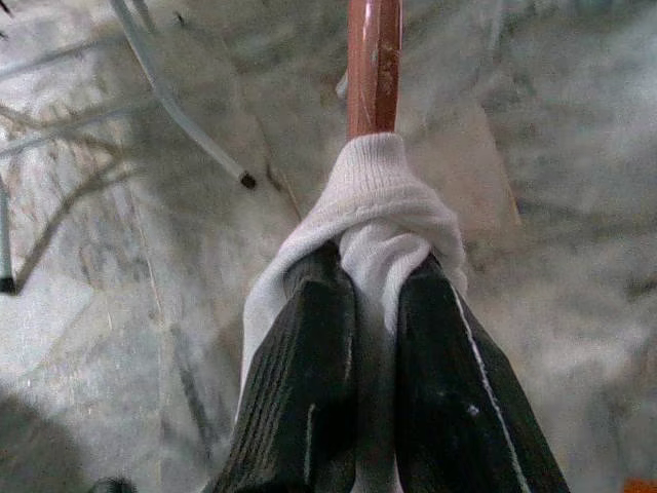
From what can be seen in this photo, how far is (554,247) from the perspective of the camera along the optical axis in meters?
0.811

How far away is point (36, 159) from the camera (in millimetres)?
906

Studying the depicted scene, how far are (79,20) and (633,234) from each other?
1.414 m

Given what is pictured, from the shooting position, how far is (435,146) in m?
0.887

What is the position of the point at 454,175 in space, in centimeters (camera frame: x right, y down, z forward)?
(26.0, -13.9, 86.1)

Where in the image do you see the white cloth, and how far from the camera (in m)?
(385, 195), 0.085 m

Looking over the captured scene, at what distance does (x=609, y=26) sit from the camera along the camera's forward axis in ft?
3.386

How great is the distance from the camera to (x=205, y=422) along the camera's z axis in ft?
2.244

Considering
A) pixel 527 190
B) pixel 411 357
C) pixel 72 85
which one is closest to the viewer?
pixel 411 357

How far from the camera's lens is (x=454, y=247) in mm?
90

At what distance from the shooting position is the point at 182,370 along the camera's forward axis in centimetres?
72.0

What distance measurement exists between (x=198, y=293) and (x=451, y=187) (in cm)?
53.7

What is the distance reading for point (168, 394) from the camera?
70.4 centimetres

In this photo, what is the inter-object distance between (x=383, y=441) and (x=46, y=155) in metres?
1.071

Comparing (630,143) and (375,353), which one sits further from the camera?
(630,143)

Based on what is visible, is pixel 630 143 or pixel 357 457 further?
pixel 630 143

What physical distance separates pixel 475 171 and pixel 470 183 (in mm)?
32

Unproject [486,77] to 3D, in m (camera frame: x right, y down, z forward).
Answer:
(0.366, -0.382, 0.965)
